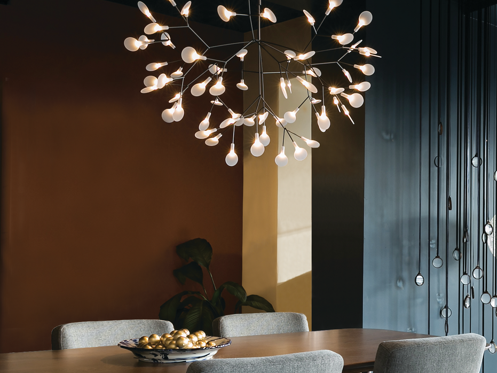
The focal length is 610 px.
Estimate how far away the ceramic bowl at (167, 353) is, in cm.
204.7
